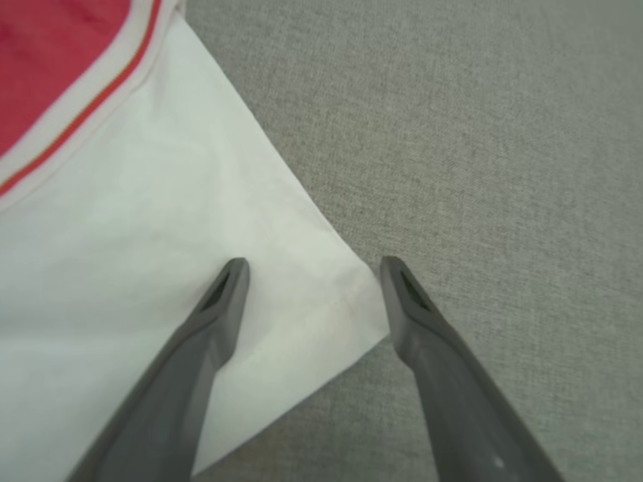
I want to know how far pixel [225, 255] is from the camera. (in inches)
3.9 in
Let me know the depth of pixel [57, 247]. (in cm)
8.5 cm
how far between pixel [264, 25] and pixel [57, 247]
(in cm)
10.9 cm
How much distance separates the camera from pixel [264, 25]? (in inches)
5.0 in
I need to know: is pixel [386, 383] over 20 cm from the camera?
No
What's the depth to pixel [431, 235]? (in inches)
4.7 in
